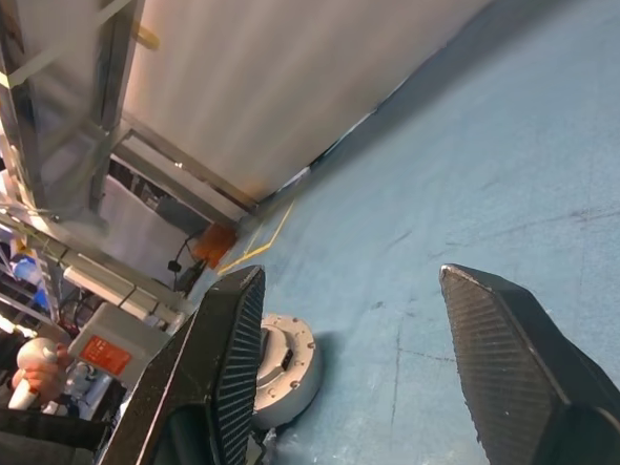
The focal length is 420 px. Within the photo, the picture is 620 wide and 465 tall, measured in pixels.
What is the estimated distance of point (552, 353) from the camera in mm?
65

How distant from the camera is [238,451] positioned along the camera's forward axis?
0.236ft

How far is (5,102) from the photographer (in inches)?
19.66

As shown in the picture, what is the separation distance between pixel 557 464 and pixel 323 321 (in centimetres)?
35.7

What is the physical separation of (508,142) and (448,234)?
0.299ft

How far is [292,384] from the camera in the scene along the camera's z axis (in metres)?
0.32

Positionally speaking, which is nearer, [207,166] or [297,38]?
[297,38]

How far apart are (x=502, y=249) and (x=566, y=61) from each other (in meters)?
0.18

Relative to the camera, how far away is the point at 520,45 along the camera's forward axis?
0.42 meters

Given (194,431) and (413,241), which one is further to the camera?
(413,241)

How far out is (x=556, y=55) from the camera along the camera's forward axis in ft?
1.15

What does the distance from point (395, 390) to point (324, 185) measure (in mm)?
531

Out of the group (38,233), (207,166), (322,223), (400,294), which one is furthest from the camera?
(207,166)

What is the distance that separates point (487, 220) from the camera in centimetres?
29.4

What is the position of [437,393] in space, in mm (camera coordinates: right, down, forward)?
(73, 93, 238)

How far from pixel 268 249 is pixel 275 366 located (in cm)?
50.4

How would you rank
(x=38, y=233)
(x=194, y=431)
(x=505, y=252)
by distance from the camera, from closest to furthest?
(x=194, y=431)
(x=505, y=252)
(x=38, y=233)

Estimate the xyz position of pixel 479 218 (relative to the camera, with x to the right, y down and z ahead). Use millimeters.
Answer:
(124, -10, 303)

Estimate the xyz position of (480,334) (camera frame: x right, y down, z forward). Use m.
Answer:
(0.034, 0.020, 0.083)

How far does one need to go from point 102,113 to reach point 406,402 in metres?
0.83

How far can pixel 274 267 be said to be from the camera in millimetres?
709

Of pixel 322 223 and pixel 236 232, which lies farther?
pixel 236 232

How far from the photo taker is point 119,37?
0.69 meters
